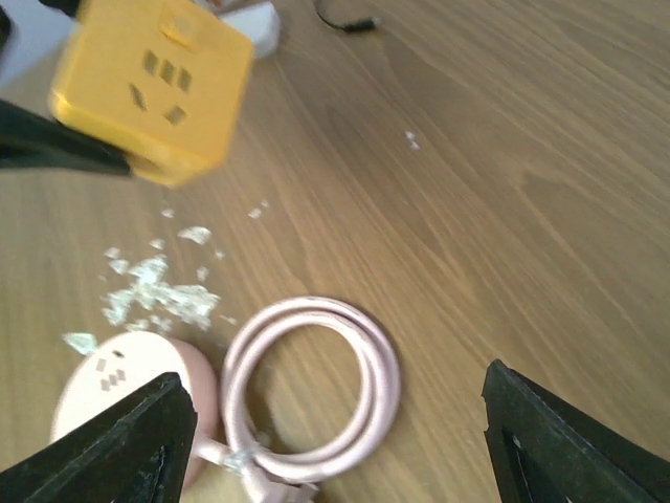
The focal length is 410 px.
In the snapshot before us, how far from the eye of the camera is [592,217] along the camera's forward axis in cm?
22.1

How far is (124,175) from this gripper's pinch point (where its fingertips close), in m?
0.131

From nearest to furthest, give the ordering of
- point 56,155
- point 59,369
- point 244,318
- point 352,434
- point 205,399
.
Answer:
point 56,155 < point 352,434 < point 205,399 < point 244,318 < point 59,369

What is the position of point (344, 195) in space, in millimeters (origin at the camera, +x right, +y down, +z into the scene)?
(6, -40, 282)

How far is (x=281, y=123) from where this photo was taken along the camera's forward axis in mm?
331

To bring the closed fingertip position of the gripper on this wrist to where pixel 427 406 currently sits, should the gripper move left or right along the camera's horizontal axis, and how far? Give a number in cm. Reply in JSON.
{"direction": "right", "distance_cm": 4.7}

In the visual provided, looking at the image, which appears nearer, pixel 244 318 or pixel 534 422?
pixel 534 422

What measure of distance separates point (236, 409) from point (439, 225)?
16.0cm

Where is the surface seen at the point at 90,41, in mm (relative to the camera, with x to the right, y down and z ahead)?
(-83, -71, 136)

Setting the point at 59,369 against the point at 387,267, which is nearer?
the point at 387,267

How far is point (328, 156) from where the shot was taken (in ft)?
0.986

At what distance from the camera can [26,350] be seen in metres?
0.327

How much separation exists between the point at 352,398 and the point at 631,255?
0.539 feet

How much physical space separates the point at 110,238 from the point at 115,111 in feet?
0.785

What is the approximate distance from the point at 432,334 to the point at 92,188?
34.0 cm

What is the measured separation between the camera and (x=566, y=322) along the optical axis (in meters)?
0.205

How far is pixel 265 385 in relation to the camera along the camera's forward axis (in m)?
0.247

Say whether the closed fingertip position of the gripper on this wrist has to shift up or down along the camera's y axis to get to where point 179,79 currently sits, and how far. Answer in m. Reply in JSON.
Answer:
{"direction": "up", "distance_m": 0.099}

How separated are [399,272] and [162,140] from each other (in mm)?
150

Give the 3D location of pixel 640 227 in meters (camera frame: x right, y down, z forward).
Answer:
(0.158, -0.013, 0.211)

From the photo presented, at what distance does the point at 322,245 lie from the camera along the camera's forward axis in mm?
272

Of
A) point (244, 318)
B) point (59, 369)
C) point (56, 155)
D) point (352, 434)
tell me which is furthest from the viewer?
point (59, 369)

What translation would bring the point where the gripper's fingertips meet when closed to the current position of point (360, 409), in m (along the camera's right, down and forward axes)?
(0.012, 0.050, 0.121)

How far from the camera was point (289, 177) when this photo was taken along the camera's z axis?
1.002ft

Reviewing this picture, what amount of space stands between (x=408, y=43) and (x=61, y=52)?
18.36 inches

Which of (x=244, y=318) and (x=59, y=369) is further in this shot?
(x=59, y=369)

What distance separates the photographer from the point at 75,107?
0.437 feet
